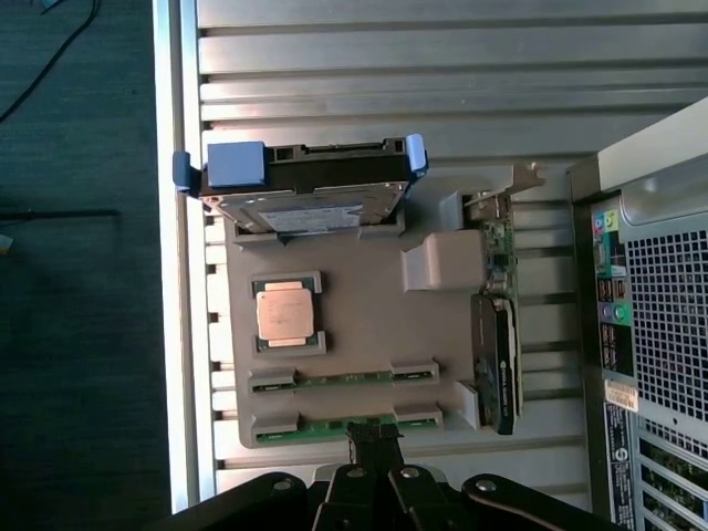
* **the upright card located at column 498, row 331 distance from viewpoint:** 28.0 cm
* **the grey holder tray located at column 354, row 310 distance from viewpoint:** 35.2 cm
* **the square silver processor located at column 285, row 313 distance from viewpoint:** 33.7 cm
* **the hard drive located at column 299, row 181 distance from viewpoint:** 20.7 cm
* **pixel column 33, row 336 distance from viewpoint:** 118.5 cm
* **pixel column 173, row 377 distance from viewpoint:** 35.5 cm
